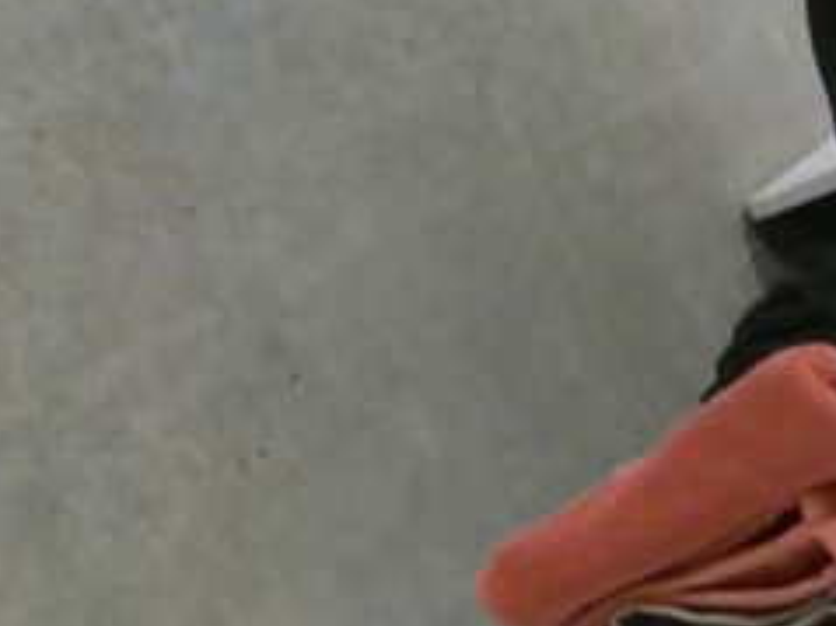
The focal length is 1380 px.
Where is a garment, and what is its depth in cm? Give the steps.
Location: (785, 480)
Edges: (654, 452), (758, 605)
Span in the image = √((758 - 654)² + (605 - 452)²) = 185 px
Physical span ≈ 7.7 cm
Depth = focal length × physical span / span in the image = 1380 × 7.7 / 185 = 57.4 cm
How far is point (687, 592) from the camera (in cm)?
59.9
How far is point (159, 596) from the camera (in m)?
0.854
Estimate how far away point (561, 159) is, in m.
1.398
